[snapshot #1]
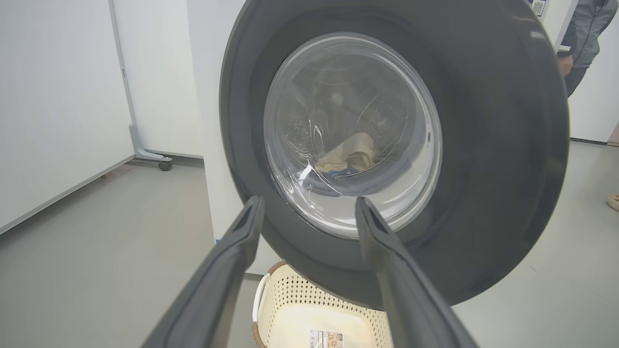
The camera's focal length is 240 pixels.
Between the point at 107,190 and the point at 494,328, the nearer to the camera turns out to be the point at 494,328.
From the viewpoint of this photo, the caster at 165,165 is 122.5 cm away.
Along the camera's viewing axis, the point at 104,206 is 93.7 cm out.
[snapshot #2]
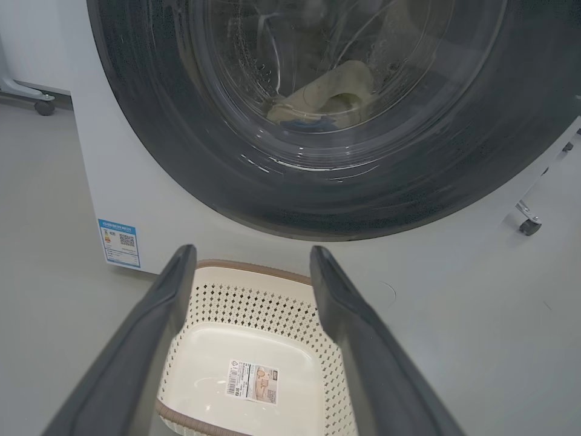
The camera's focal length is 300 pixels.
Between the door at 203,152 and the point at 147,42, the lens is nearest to the point at 147,42.
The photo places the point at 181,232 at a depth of 46.4 cm.
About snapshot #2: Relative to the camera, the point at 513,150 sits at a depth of 32.7 cm.
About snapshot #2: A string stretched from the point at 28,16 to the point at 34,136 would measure 36.6 cm.
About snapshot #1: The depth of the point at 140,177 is 116.2 cm.
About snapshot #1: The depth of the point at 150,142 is 119.4 cm.
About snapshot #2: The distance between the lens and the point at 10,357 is 39.2 cm.
